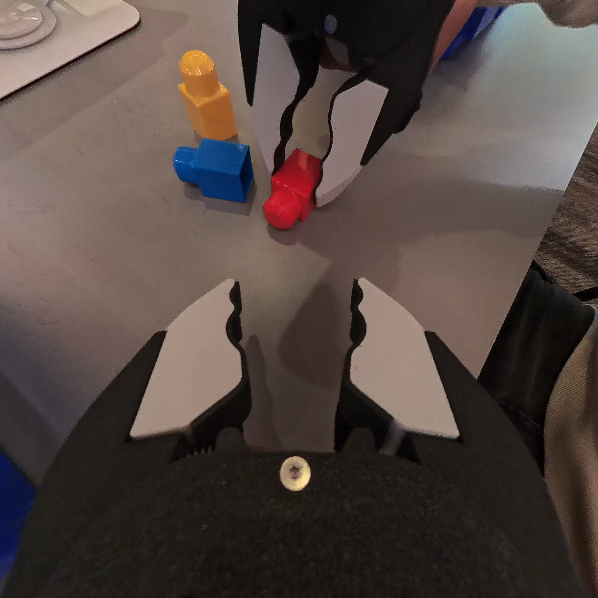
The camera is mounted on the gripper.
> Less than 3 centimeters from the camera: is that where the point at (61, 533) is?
nope
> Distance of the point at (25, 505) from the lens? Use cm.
It's 12.9 centimeters away.
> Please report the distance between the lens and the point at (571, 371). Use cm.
Close to 30.6 centimeters.
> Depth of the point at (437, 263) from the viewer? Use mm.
It's about 205 millimeters away.
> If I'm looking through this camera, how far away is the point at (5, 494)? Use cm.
Close to 12.6 centimeters.
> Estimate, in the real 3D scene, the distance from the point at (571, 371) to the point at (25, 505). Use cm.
50.6 centimeters or so.
